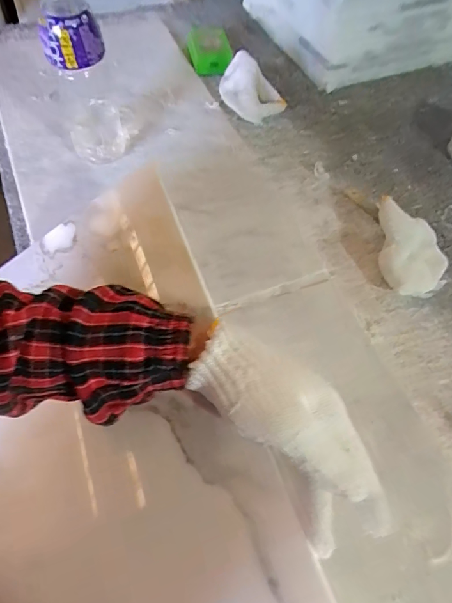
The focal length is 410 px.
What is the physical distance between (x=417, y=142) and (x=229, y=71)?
0.952 feet

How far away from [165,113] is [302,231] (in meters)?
0.270

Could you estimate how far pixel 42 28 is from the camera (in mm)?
414

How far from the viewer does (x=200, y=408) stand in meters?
0.310

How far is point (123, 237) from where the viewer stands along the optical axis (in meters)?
0.399

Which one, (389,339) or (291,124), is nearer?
(389,339)

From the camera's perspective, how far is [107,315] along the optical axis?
0.250 metres

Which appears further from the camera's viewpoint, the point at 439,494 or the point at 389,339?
the point at 389,339

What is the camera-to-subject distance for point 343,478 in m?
0.229

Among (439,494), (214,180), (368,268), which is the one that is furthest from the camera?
(214,180)

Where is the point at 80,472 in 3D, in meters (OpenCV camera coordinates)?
(-0.144, 0.169, 0.392)

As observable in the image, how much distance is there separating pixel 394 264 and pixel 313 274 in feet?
0.284

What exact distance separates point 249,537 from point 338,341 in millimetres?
214

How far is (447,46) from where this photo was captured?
71.2 cm

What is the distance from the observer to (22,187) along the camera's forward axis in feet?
1.726

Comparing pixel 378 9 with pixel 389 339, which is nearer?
pixel 389 339

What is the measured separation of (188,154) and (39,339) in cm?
40.1

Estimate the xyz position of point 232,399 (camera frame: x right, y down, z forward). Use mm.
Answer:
(4, 57, 234)

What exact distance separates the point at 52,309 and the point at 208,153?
388 millimetres

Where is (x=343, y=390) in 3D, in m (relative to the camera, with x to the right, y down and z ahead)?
(0.112, 0.085, 0.386)

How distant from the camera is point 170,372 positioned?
25.1 centimetres

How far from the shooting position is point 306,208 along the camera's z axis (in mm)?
531

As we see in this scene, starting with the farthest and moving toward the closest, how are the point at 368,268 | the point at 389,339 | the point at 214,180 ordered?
the point at 214,180 > the point at 368,268 > the point at 389,339
